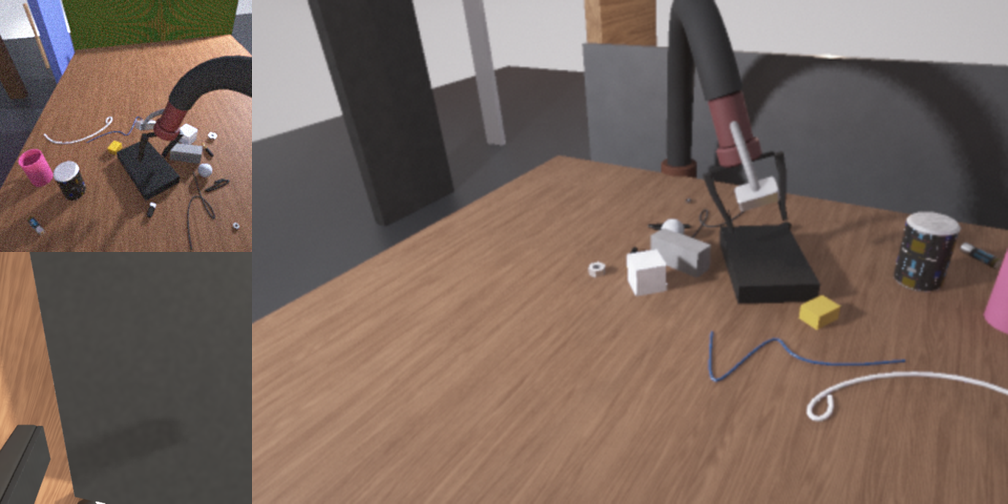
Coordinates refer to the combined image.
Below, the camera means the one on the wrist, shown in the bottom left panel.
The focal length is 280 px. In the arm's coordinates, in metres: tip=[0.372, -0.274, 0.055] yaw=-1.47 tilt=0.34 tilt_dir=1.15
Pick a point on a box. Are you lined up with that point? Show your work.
Box: pixel (184, 356)
Going straight down, the gripper lands at: (191, 391)
Error right in the image ≈ -0.004 m
Error up in the image ≈ 0.017 m
Image right, in the arm's axes = (cos(yaw), sin(yaw)) = (cos(-1.47), sin(-1.47)) = (0.101, -0.995)
Image up, in the arm's axes = (-sin(yaw), cos(yaw)) = (0.995, 0.101)
Move = error right * image right + error up * image up = -0.004 * (0.101, -0.995) + 0.017 * (0.995, 0.101) = (0.017, 0.006) m
Target = tip + move = (0.372, -0.274) + (0.017, 0.006) = (0.389, -0.268) m
Distance to move = sqrt(0.017^2 + 0.006^2) = 0.018 m
Lined up (within 0.02 m)? 0.018 < 0.02, so yes
